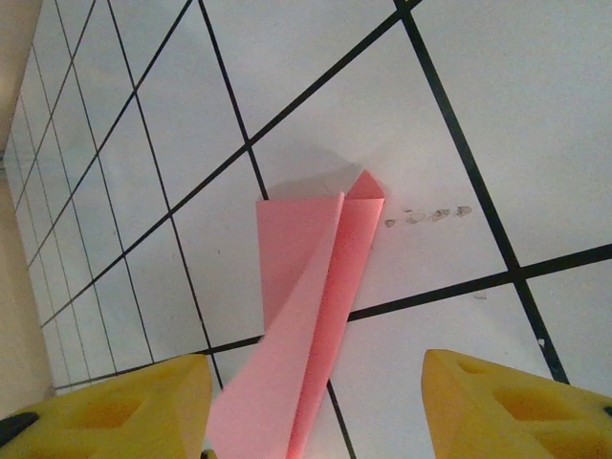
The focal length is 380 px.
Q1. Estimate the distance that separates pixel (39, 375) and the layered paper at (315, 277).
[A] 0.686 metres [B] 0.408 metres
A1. [A] 0.686 metres

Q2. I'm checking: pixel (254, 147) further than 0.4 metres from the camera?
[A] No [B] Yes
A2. [A] No

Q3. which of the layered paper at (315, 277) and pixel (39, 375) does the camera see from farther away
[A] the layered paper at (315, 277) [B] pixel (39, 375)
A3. [B] pixel (39, 375)

